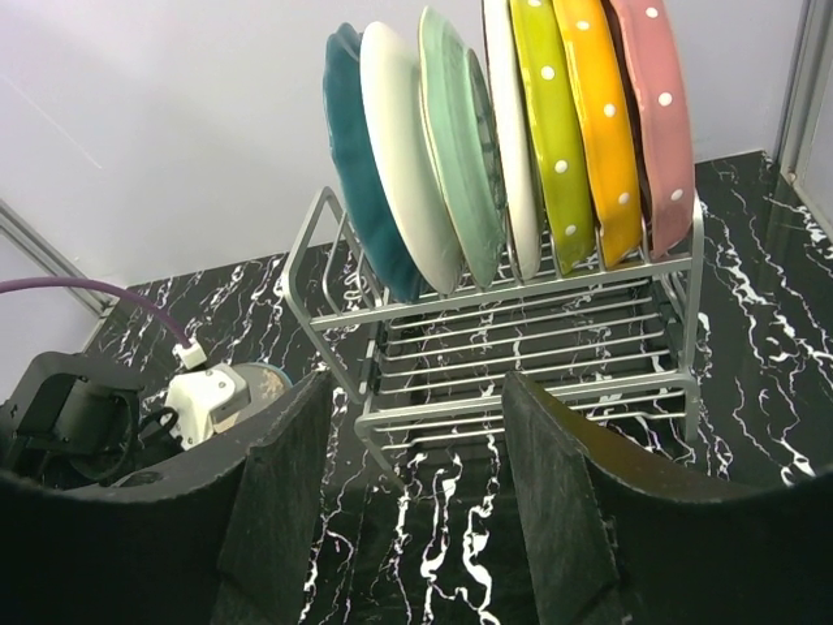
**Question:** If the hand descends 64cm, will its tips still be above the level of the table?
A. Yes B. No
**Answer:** B.

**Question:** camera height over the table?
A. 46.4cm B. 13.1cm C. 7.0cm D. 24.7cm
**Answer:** A.

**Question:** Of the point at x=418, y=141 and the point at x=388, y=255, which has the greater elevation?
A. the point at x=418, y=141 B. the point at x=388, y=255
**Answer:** A.

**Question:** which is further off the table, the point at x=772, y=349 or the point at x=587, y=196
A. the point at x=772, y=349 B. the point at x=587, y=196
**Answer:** B.

